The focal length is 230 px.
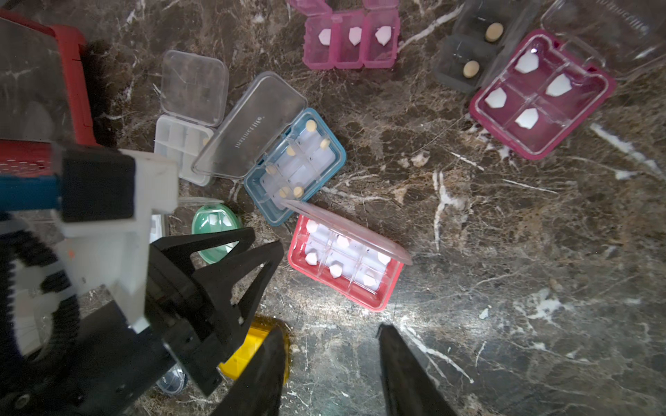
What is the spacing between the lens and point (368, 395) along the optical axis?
267 millimetres

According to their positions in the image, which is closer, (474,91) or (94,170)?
(94,170)

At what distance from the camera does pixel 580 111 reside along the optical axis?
0.551ft

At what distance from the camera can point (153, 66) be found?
31.2 cm

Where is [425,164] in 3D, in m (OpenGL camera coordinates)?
(0.088, 0.037, -0.220)

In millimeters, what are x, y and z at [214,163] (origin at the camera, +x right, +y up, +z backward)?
(-113, 38, -225)

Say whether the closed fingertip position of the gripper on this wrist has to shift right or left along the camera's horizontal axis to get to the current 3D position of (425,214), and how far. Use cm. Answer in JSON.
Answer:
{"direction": "right", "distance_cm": 8.9}

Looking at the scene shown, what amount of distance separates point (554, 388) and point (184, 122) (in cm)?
46.3

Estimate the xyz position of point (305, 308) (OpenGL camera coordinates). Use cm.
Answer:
(-3.2, -11.4, -28.2)

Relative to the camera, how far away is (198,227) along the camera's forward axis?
304 millimetres

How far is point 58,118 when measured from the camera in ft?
1.26

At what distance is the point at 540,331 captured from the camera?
205mm

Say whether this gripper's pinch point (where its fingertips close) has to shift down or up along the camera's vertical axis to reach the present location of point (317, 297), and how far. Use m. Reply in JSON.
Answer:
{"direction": "down", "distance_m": 0.049}

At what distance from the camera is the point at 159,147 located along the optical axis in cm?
30.5

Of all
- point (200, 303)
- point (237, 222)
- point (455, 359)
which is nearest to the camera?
point (200, 303)

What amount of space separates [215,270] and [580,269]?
0.29 meters

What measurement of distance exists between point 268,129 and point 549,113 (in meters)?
0.23

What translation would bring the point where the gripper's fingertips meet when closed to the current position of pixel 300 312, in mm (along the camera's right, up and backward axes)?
(-39, -70, -190)

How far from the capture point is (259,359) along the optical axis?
7.5cm

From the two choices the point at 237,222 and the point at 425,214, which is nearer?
the point at 425,214

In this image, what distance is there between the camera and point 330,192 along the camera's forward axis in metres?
0.26

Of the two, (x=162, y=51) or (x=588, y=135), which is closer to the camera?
(x=588, y=135)

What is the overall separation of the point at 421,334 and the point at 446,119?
0.20 metres

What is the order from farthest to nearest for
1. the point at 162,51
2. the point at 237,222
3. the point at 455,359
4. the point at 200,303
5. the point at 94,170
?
the point at 162,51 > the point at 237,222 > the point at 455,359 > the point at 200,303 > the point at 94,170

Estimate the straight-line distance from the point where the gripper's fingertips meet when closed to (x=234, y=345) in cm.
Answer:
10.9

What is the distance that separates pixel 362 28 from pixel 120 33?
350 millimetres

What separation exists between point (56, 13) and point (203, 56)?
303 millimetres
